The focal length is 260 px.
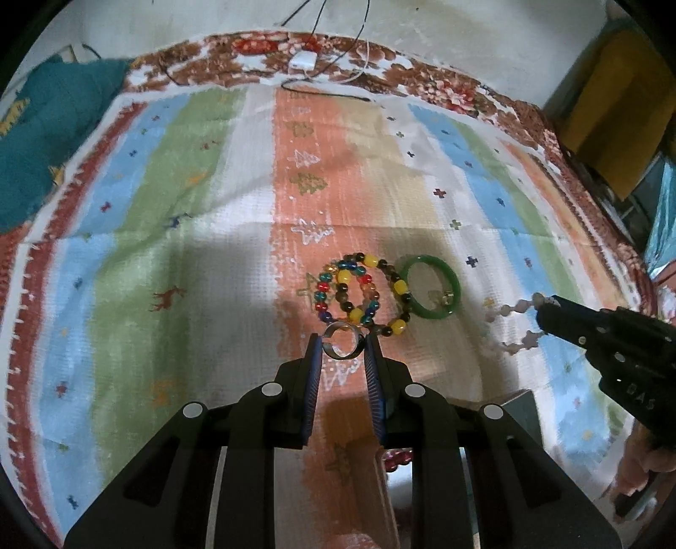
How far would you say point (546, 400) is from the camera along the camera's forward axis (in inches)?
8.62

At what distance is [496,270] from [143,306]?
1.310 feet

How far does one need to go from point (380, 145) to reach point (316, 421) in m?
0.403

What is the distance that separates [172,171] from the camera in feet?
0.867

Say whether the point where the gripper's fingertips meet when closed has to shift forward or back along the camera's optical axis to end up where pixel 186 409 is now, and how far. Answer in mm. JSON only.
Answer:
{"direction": "back", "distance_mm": 67}

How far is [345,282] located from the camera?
0.243 m

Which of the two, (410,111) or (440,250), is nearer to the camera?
(440,250)

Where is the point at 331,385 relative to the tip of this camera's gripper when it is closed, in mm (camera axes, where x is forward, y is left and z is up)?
(62, 8, -49)

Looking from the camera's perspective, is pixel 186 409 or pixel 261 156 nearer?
pixel 186 409

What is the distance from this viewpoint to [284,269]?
23.6 cm

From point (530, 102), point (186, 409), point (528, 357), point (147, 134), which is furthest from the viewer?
point (530, 102)

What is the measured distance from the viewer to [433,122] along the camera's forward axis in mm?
501

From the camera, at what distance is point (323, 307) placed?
0.227m

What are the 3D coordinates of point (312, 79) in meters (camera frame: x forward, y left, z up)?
(0.491, 0.072, 0.486)

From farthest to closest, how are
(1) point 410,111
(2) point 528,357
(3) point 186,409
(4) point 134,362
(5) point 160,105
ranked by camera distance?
(1) point 410,111
(5) point 160,105
(2) point 528,357
(4) point 134,362
(3) point 186,409

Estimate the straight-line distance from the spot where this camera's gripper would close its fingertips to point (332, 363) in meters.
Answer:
0.079

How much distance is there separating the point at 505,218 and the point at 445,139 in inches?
8.97

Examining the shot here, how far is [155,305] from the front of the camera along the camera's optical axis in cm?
18.5

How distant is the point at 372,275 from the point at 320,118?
30.7 centimetres

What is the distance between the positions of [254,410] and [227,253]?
192 mm

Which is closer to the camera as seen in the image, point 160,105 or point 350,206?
point 350,206

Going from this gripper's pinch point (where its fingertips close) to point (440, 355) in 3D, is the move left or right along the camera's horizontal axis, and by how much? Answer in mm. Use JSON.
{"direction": "right", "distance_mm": 95}

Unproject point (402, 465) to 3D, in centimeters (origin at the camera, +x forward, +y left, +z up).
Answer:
(16.8, -4.8, -15.2)

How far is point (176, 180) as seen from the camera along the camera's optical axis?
0.848ft

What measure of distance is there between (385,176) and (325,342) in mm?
283

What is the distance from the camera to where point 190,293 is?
20.1 centimetres

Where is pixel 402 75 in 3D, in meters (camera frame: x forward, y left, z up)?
(0.593, -0.180, 0.618)
